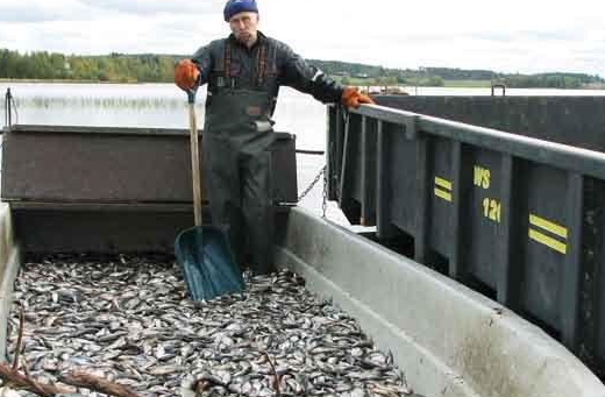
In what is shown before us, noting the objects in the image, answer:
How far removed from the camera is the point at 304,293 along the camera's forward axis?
22.3 feet

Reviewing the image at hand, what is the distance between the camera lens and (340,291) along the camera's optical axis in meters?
6.19

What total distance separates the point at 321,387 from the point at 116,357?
1.30 m

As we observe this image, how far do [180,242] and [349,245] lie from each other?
1686mm

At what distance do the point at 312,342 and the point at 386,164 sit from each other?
141 cm

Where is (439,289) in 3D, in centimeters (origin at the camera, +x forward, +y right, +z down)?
(458, 72, 48)

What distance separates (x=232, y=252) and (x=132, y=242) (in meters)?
1.35

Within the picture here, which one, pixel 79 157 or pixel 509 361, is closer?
pixel 509 361

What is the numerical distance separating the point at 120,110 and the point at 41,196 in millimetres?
66325

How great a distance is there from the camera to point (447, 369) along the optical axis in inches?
170

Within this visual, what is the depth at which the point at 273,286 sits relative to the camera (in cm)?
701

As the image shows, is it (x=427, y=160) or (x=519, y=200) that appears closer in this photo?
(x=519, y=200)

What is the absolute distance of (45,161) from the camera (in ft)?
25.6

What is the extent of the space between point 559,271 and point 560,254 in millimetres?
80

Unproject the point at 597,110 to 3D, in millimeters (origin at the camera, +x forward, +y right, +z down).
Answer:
(6848, 2326, -697)

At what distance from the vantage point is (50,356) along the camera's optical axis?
5.13 m

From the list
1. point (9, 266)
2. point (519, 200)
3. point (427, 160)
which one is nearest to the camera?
point (519, 200)

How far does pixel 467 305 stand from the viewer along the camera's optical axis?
4.25 m

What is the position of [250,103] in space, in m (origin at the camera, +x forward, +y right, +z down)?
(6.98, -0.41, -0.76)

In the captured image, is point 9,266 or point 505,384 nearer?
point 505,384

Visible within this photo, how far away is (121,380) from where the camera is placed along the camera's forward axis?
15.6 feet

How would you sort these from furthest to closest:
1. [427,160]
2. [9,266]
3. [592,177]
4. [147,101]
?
[147,101] > [9,266] > [427,160] > [592,177]

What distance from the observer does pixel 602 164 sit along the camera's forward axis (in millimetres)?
3403
